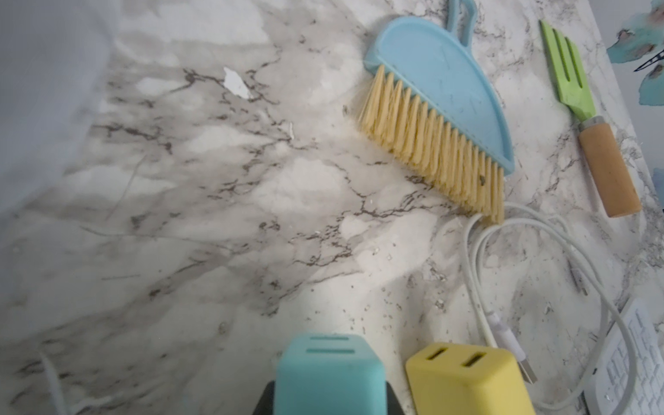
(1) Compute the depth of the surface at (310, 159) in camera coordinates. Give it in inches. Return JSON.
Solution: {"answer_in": 5.3}
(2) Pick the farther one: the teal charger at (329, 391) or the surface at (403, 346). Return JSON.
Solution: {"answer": "surface at (403, 346)"}
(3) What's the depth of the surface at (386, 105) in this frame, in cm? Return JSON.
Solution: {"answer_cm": 15.7}
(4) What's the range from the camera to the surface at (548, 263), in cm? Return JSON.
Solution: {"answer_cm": 22.4}
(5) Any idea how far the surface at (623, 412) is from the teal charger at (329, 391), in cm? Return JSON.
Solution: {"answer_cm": 29.8}
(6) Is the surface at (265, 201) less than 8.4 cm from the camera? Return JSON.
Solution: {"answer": false}
